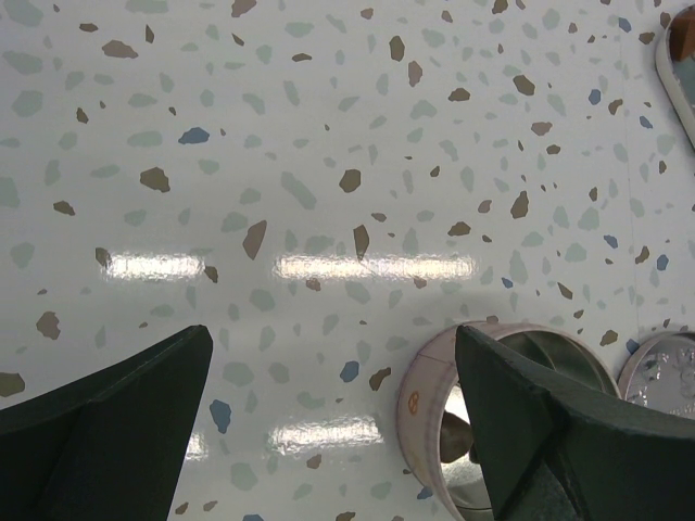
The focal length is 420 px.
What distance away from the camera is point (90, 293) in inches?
10.16

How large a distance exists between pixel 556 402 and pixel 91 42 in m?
0.329

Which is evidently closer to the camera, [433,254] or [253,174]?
[253,174]

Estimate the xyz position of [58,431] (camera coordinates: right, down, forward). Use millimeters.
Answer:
(-50, 28, 71)

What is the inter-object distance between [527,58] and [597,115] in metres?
0.081

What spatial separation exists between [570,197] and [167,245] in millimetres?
313

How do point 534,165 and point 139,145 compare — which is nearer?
point 139,145

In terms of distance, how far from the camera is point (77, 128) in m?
0.264

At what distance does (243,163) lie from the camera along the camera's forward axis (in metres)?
0.287

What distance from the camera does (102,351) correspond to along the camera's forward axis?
0.844 feet

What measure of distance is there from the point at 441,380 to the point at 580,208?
20.3 cm

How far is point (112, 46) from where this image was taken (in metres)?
0.273

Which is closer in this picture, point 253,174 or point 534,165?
point 253,174

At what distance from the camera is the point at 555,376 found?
97 millimetres

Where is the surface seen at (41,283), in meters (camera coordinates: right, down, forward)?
(-0.188, 0.012, 0.252)

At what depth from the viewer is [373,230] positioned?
306 mm

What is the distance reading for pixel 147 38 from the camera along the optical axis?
0.914 feet
